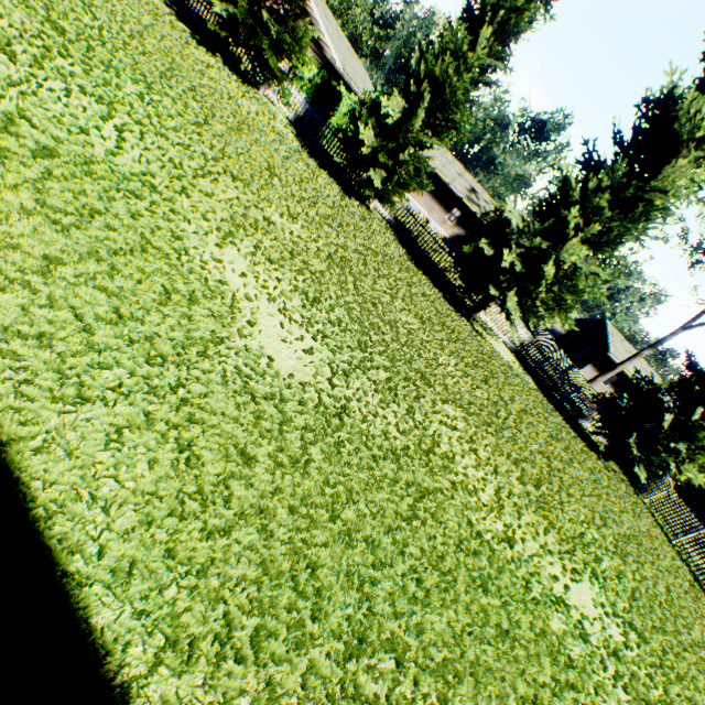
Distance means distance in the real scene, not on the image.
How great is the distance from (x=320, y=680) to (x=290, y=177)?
1040cm

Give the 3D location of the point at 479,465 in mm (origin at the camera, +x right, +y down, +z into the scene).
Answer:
(2264, 2009, 6273)

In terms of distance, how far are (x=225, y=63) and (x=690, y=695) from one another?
23.5 meters

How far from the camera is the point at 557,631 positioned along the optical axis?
4.50 metres

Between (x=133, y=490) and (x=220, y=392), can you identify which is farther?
(x=220, y=392)

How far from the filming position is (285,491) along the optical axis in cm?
298

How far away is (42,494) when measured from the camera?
1.95 meters

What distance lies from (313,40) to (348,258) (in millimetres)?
20793

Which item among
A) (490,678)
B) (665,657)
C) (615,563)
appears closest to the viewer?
(490,678)

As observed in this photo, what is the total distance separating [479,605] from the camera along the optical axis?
12.7 ft

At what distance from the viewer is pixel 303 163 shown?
12695 mm

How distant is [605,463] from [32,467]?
20562mm

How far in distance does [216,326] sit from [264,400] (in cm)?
98

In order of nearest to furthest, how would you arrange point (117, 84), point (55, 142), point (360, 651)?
1. point (360, 651)
2. point (55, 142)
3. point (117, 84)

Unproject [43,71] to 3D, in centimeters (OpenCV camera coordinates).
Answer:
(-418, -381, 477)

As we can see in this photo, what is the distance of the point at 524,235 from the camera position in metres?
13.5

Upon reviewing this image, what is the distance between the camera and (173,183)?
5141mm

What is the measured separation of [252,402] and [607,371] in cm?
3356

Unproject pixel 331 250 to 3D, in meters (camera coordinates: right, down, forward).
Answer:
(-0.51, -2.44, 8.44)

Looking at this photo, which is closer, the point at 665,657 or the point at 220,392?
the point at 220,392

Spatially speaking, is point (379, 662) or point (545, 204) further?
point (545, 204)

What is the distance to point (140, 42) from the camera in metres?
8.49

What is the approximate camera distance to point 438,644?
3.09 metres
